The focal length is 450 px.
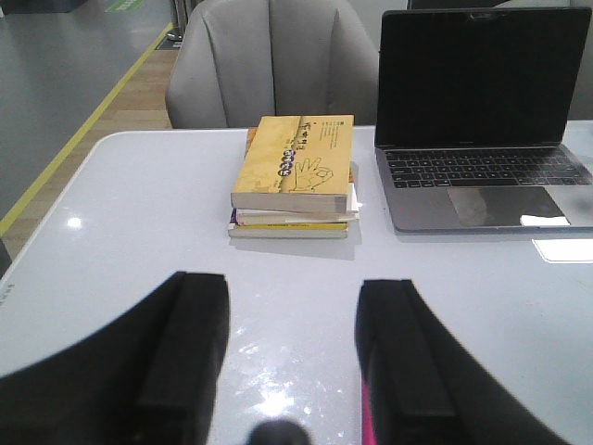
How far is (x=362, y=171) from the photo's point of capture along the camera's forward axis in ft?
2.307

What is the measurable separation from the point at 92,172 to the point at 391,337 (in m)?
0.722

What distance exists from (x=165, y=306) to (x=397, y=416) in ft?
0.168

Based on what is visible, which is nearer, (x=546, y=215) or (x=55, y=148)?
(x=546, y=215)

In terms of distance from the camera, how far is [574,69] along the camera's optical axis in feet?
2.243

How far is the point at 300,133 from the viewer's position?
66.8cm

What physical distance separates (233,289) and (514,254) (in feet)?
1.103

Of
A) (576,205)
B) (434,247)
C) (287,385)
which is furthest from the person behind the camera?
(576,205)

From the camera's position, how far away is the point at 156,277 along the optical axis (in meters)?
0.536

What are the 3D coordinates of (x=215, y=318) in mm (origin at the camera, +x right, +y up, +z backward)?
(-18, -25, -98)

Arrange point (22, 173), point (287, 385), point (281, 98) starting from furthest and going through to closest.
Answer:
point (22, 173) > point (281, 98) > point (287, 385)

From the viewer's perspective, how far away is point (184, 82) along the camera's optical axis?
3.111 feet

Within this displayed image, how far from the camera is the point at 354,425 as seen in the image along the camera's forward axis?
390mm

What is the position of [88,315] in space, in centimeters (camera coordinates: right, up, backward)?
(-22.5, -12.2, -49.3)

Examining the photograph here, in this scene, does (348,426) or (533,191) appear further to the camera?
(533,191)

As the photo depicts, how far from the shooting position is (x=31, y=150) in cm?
233.8

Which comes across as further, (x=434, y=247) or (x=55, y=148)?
(x=55, y=148)

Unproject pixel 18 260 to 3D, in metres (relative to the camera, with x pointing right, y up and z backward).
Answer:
(-0.343, -0.071, -0.565)

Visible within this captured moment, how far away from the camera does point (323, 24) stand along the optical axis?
1005mm

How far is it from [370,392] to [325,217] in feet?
1.558

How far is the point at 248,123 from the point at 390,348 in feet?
3.367

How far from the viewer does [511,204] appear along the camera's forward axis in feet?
2.006
